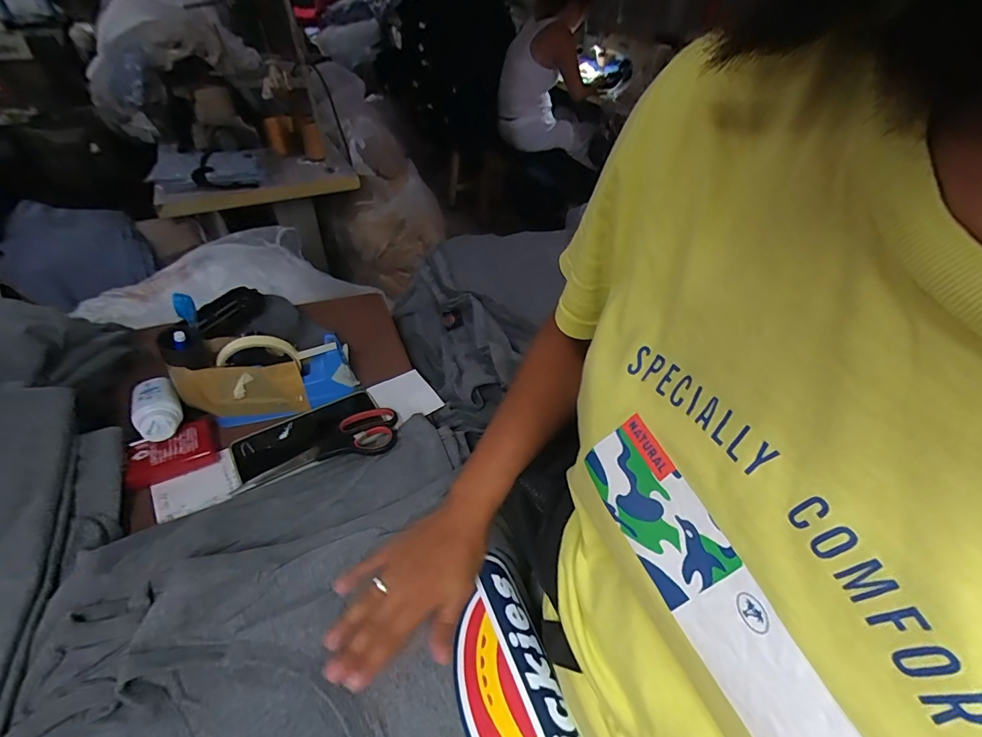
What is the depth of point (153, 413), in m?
0.48
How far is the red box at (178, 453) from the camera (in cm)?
49.0
